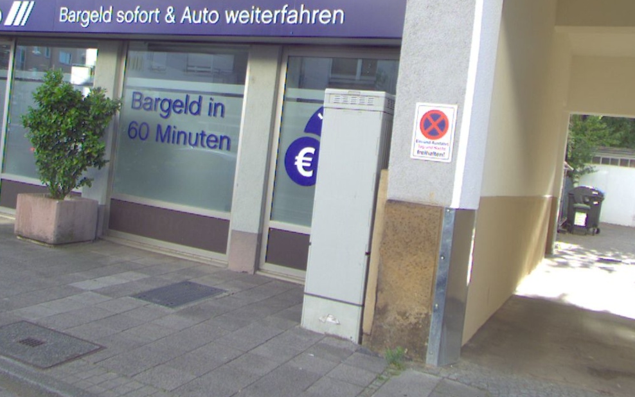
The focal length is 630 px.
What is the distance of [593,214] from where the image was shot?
20608 millimetres

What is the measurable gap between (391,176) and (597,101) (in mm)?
10531

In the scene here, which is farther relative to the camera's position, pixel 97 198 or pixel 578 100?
pixel 578 100

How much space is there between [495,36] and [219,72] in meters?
6.21

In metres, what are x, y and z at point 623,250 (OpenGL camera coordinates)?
(8.02, -1.30, -17.55)

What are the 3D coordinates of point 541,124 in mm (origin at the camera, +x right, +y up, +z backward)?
(3175, 1030, -9301)

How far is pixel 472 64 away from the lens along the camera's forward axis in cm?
460

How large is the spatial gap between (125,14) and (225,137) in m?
1.77

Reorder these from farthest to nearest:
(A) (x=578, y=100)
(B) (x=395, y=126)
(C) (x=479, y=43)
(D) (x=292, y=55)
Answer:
(A) (x=578, y=100), (D) (x=292, y=55), (B) (x=395, y=126), (C) (x=479, y=43)

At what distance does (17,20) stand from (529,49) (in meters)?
6.19

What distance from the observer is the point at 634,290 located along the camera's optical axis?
10.2 metres

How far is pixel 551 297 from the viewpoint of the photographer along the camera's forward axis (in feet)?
27.9

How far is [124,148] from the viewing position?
26.0 ft

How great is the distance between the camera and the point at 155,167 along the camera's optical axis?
8.34 metres

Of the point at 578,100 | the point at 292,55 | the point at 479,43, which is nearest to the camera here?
the point at 479,43

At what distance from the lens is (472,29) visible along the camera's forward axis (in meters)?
4.58

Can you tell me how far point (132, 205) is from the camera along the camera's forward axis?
7.65 metres

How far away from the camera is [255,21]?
6.33m

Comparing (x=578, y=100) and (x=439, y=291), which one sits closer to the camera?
(x=439, y=291)

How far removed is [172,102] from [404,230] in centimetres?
391

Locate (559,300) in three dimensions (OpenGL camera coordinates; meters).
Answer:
(3.03, -1.23, -8.35)

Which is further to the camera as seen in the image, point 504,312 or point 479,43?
point 504,312

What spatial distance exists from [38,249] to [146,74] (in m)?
2.61
